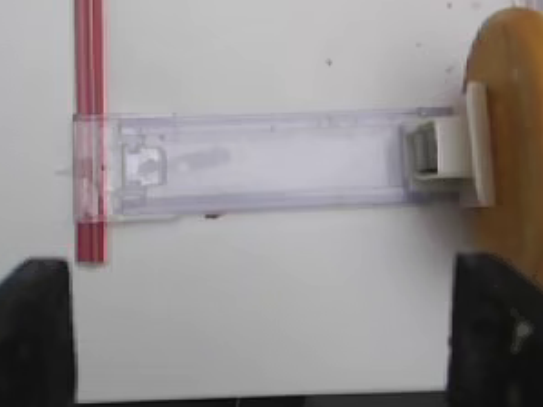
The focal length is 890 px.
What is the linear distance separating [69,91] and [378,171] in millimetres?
118

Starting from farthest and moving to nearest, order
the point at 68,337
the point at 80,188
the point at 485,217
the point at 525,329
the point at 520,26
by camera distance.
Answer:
the point at 80,188 → the point at 485,217 → the point at 520,26 → the point at 68,337 → the point at 525,329

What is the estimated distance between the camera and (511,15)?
26.4 cm

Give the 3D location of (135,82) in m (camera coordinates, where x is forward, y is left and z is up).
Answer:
(0.326, 0.050, 0.045)

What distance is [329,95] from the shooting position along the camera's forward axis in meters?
0.330

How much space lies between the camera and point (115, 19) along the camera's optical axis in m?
0.326

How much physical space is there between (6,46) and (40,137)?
36 mm

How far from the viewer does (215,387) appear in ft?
1.067

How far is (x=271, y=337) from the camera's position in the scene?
0.326 meters

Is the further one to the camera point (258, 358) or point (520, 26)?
point (258, 358)

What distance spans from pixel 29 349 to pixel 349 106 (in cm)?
24.0

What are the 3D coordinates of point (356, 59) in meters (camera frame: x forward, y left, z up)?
(0.330, -0.032, 0.054)

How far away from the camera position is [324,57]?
0.330 meters

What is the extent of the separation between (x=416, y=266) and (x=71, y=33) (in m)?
0.153

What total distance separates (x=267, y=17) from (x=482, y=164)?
0.334ft

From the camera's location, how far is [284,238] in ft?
1.074

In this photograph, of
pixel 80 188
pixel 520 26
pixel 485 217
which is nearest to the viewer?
pixel 520 26

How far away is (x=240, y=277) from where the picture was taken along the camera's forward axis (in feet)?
1.071

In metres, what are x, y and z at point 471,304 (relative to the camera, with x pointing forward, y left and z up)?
(0.114, -0.025, -0.012)

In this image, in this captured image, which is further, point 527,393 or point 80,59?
point 80,59

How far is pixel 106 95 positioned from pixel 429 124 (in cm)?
11.8

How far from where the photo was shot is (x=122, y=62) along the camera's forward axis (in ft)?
1.068

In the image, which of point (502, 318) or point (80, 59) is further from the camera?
point (80, 59)
